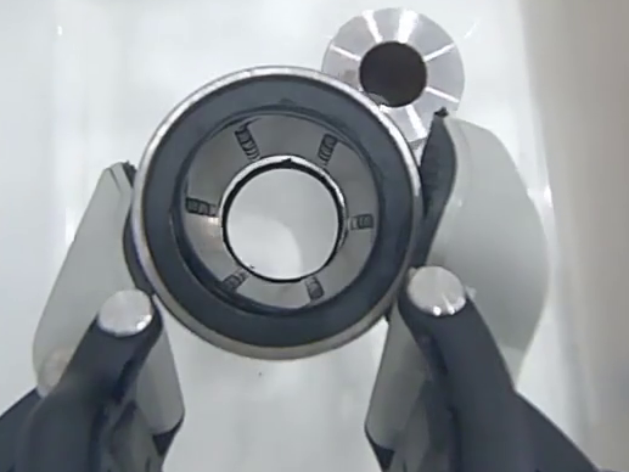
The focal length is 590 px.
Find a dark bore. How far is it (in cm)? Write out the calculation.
Position in the image: (393, 69)
Edge pixels: (364, 54), (421, 92)
Apparent size = sqrt((421 - 364)^2 + (92 - 54)^2) = 69 px
True size: about 1.8 cm
Depth = focal length * true size / apparent size = 590 * 1.8 / 69 = 15.4 cm
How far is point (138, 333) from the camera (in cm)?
8.5
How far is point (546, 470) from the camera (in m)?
0.07
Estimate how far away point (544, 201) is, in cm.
19.7
